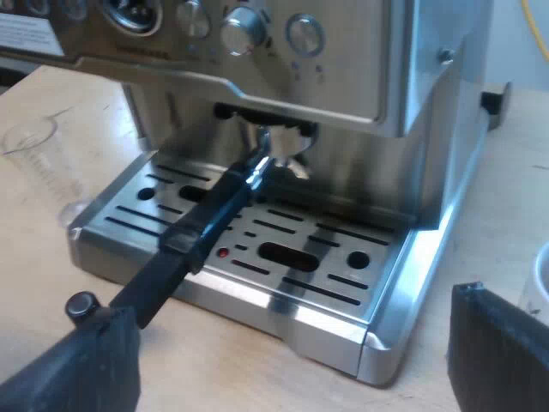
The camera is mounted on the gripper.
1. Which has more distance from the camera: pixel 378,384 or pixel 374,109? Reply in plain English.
The farther one is pixel 378,384.
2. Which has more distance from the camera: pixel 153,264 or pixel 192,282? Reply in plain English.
The farther one is pixel 192,282.
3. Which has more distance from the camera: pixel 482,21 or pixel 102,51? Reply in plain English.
The farther one is pixel 482,21.
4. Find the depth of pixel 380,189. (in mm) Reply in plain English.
Close to 443 mm.
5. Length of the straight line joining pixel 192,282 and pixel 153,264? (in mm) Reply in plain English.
About 130 mm.
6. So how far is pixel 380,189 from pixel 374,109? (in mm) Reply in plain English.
That's roughly 201 mm.
